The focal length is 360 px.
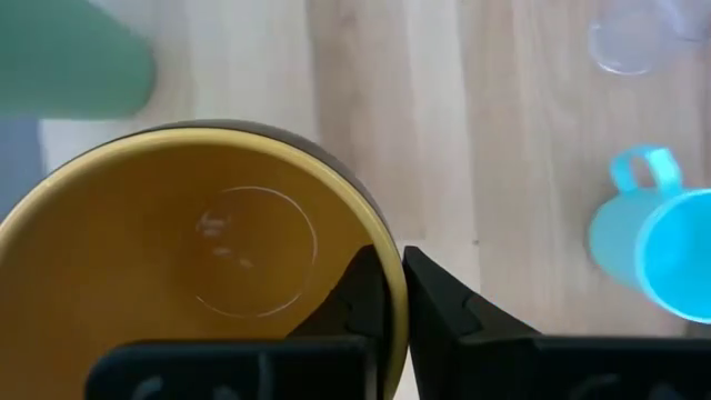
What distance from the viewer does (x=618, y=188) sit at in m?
0.311

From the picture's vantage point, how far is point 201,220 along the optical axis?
13.7 centimetres

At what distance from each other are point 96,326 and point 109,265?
0.019 meters

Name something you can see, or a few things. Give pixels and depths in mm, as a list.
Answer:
- black mug [196,256]: 138 mm
- blue mug [658,250]: 303 mm

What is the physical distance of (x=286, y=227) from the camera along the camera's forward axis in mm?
143

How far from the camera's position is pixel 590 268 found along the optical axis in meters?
0.320

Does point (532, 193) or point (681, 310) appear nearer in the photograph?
point (681, 310)

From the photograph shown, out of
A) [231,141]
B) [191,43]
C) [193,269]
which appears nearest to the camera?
[231,141]

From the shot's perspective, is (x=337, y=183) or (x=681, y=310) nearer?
(x=337, y=183)

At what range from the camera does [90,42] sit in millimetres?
172

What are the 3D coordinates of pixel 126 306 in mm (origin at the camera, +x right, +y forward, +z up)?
(-77, 118, -34)

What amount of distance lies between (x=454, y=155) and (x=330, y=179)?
276mm

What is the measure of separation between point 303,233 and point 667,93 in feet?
1.120

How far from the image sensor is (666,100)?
0.991 feet

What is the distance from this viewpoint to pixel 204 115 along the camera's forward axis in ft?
0.720

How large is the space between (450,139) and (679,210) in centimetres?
19.2

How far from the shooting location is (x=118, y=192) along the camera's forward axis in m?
0.101

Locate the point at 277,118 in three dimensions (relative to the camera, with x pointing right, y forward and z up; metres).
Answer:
(-0.082, 0.363, 0.086)
